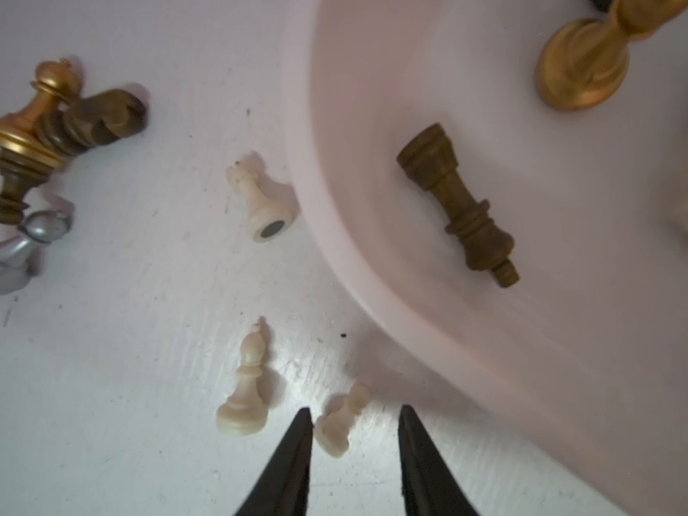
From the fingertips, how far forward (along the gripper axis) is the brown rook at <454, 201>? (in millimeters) 33mm or so.
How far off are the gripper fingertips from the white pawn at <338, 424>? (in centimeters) I'd put it at 3.4cm.
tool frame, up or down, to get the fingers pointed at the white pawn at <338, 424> Go down.
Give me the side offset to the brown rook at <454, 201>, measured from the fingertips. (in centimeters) That's 3.2cm to the right.
